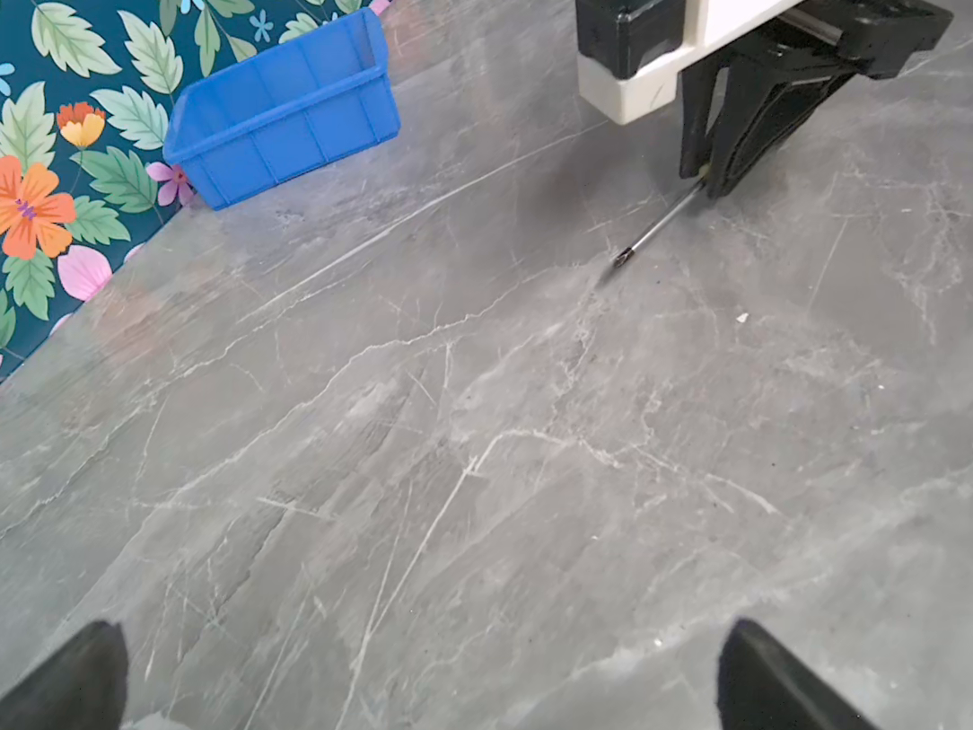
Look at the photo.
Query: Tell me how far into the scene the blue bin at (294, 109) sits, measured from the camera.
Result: Roughly 19.3 inches.
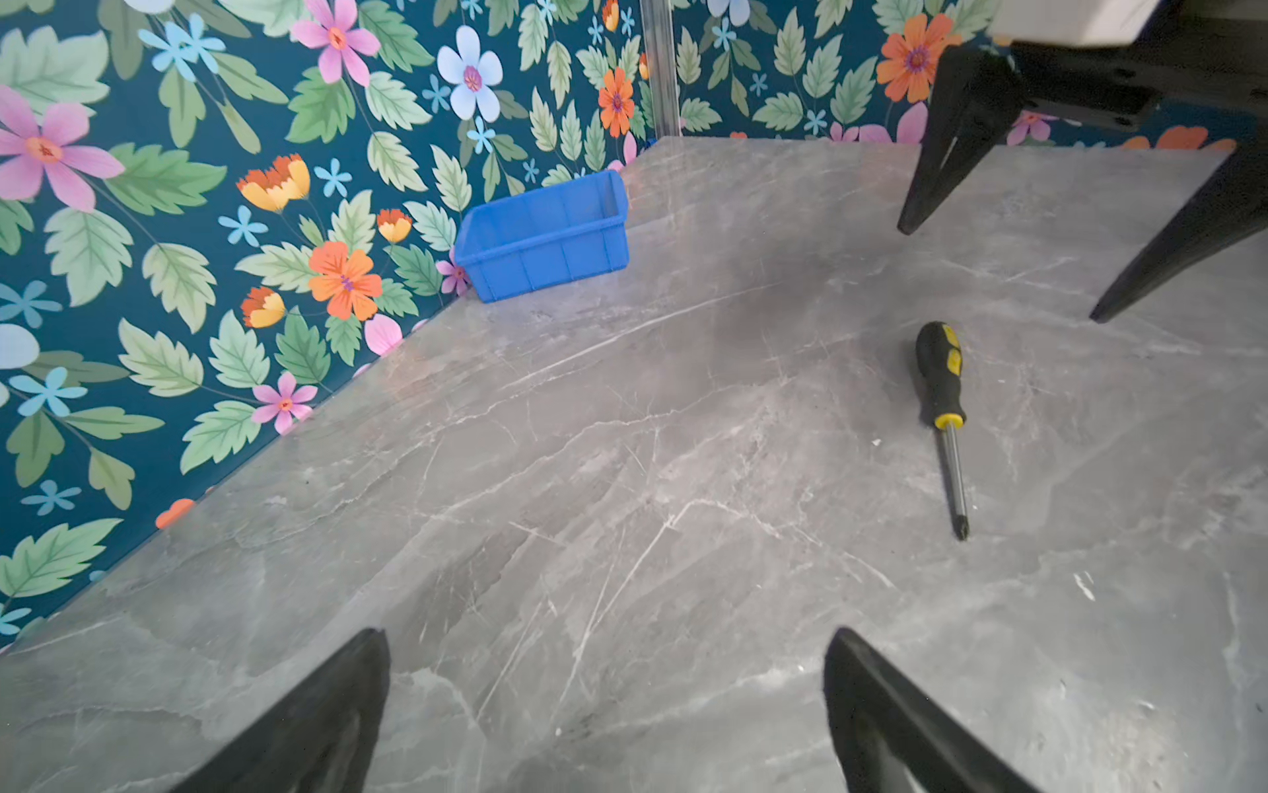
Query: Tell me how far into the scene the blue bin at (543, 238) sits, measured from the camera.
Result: Roughly 19.2 inches.
